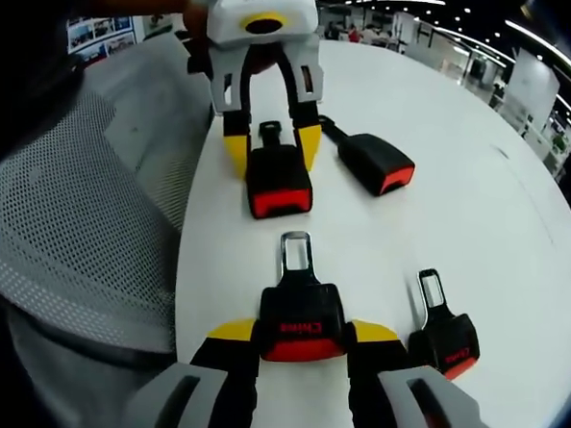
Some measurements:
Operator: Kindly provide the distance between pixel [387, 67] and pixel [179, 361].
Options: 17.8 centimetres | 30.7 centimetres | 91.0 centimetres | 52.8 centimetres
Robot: 91.0 centimetres
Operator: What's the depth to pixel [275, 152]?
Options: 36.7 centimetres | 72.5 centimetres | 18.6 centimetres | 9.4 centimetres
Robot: 18.6 centimetres
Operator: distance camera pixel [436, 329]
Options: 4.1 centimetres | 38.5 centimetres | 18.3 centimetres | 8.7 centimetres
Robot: 8.7 centimetres
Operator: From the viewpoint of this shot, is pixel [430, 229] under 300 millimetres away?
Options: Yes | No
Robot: Yes
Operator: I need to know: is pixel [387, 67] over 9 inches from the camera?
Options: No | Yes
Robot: Yes
